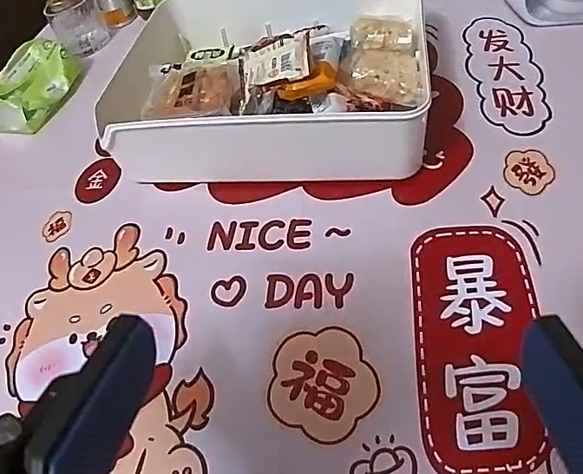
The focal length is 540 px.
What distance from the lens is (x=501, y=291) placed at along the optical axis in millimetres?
390

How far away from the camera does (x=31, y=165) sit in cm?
59.0

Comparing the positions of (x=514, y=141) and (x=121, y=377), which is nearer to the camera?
(x=121, y=377)

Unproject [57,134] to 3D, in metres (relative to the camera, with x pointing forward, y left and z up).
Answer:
(0.620, 0.299, 0.123)

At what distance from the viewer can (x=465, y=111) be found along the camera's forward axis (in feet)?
1.68

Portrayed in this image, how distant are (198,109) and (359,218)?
0.18 m

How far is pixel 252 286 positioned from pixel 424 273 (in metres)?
0.14

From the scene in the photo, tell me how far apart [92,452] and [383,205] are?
39.9 cm

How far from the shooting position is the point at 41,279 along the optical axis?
0.48 m

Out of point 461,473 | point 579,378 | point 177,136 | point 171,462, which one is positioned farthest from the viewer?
point 177,136

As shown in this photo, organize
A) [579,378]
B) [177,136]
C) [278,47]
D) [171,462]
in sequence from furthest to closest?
[278,47], [177,136], [171,462], [579,378]

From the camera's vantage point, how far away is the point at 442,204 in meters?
0.45

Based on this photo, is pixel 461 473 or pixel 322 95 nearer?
pixel 461 473

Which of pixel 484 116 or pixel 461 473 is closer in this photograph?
pixel 461 473

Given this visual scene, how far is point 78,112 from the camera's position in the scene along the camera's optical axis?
0.64m

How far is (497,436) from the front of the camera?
32.6cm

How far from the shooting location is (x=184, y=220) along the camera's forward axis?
0.49 m

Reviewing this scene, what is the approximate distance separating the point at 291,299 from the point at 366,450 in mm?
138

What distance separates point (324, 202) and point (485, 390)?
0.714 feet

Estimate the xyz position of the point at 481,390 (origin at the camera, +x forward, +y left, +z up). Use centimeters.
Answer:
(34.8, -13.2, -11.1)

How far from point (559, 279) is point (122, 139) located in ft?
1.31

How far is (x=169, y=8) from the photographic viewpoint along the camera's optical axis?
60.9 centimetres

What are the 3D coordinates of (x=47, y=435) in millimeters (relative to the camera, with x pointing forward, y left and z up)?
(79, 42, -34)
